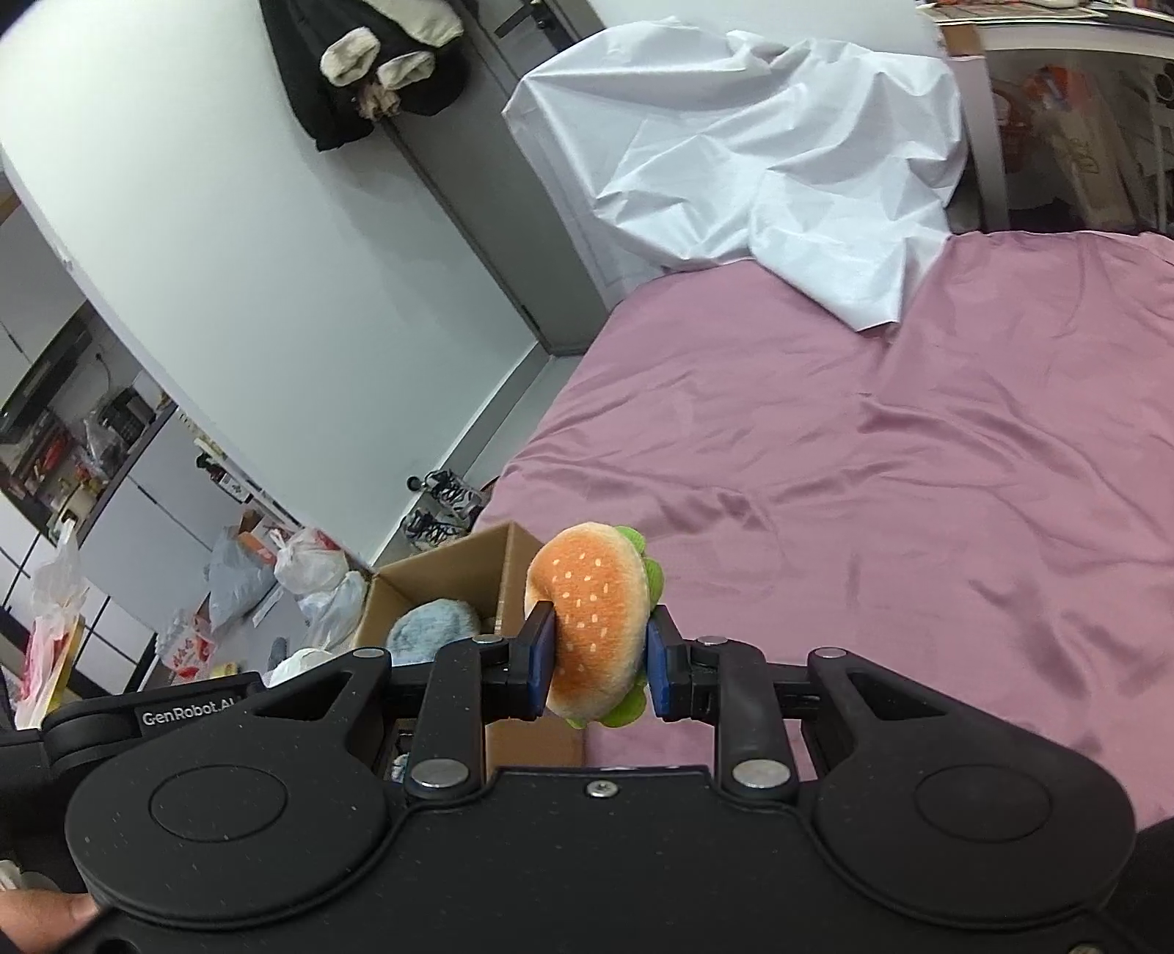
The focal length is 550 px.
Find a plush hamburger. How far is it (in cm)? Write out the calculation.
Pixel: (596, 577)
Edge pixels: (574, 723), (603, 524)
Size in pixels = √((603 - 574)² + (723 - 524)²) = 201 px
Real size ≈ 5.3 cm
Depth = focal length × real size / size in pixels = 550 × 5.3 / 201 = 14.5 cm
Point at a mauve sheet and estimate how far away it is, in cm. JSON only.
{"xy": [952, 501], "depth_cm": 29.0}
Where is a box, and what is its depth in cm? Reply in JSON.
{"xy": [483, 568], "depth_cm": 39.9}
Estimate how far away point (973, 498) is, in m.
0.281
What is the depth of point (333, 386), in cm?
128.9
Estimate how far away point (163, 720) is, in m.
0.116
